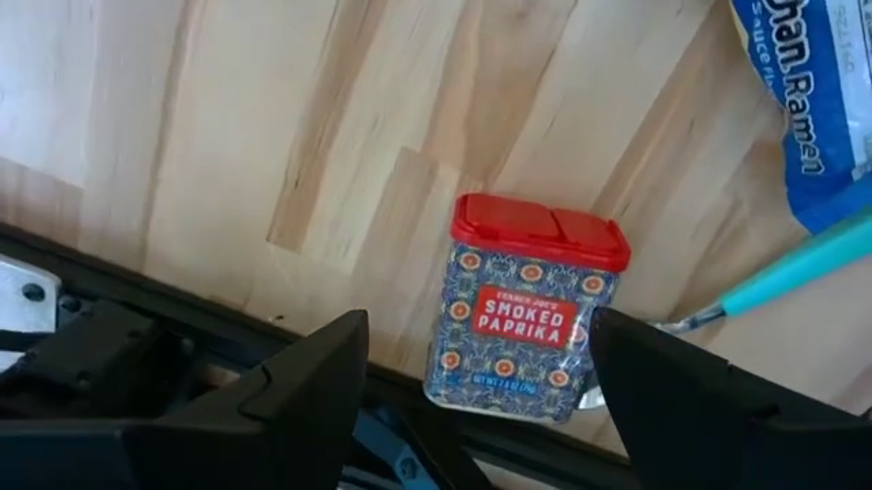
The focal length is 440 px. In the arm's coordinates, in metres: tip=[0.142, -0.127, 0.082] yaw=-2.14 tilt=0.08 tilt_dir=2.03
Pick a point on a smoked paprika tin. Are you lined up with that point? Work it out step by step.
Smoked paprika tin: at (537, 259)
Spot straight below the gripper: (474, 245)
Error right in the picture ≈ 0.022 m
Error up in the picture ≈ -0.005 m
Picture right, in the arm's axes = (cos(yaw), sin(yaw)) = (cos(-2.14), sin(-2.14)) = (-0.539, -0.842)
Picture up, in the arm's axes = (-sin(yaw), cos(yaw)) = (0.842, -0.539)
Move = error right × picture right + error up × picture up = 0.022 × (-0.539, -0.842) + (-0.005) × (0.842, -0.539) = (-0.016, -0.016) m
New position = tip + move = (0.142, -0.127) + (-0.016, -0.016) = (0.126, -0.143) m
Distance to move = √((-0.016)² + (-0.016)²) = 0.023 m
Lined up (within 0.02 m)? 0.023 ≥ 0.02, so no
